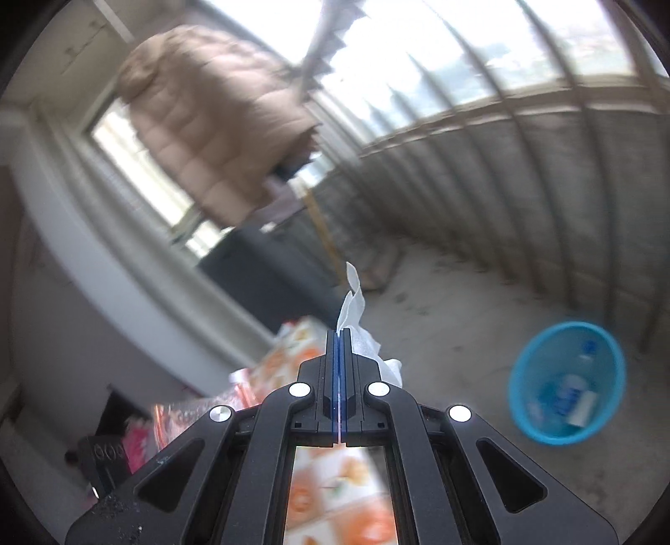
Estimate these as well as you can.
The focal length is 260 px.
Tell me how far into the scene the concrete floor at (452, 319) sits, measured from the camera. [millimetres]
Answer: 888
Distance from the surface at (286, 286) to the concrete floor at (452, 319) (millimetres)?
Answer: 706
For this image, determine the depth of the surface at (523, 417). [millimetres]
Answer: 333
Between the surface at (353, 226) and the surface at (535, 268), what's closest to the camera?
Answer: surface at (535, 268)
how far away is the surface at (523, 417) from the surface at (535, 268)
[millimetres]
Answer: 503
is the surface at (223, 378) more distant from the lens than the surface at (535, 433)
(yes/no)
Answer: Yes
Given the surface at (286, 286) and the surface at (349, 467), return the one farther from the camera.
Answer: surface at (286, 286)
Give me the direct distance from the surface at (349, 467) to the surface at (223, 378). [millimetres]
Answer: 1052
